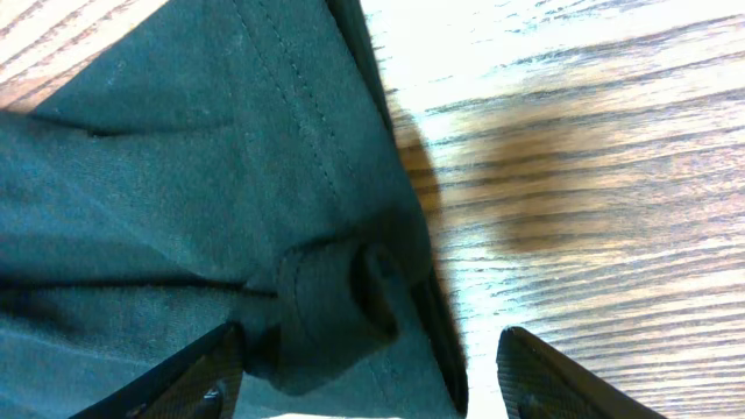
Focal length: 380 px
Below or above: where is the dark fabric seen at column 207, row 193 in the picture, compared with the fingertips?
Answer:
Above
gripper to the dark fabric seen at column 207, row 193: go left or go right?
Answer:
Left
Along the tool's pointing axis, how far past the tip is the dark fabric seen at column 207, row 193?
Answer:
About 4.6 cm
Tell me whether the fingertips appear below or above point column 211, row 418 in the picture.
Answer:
Above
